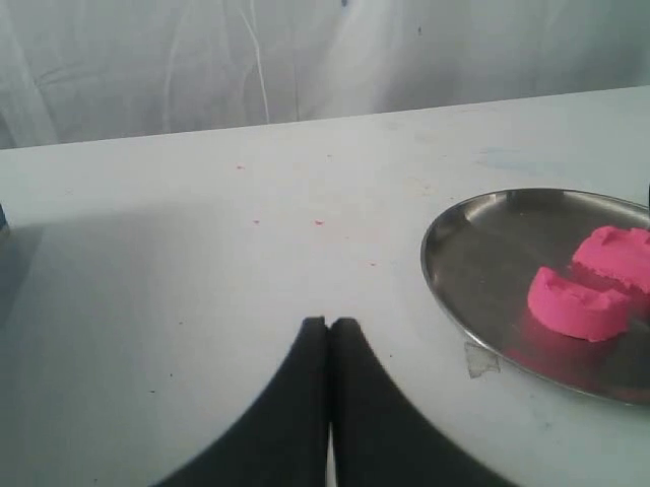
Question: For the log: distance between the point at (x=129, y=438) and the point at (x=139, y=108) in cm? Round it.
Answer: 56 cm

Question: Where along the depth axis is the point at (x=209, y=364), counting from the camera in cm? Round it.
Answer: 33 cm

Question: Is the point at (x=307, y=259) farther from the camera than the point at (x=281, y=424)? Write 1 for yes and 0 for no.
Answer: 1

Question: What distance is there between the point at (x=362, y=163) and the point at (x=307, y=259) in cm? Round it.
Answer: 21 cm

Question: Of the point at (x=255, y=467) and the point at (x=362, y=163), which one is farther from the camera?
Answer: the point at (x=362, y=163)

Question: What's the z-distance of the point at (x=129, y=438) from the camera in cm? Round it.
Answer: 28 cm

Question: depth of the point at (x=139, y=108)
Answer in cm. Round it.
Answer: 74 cm

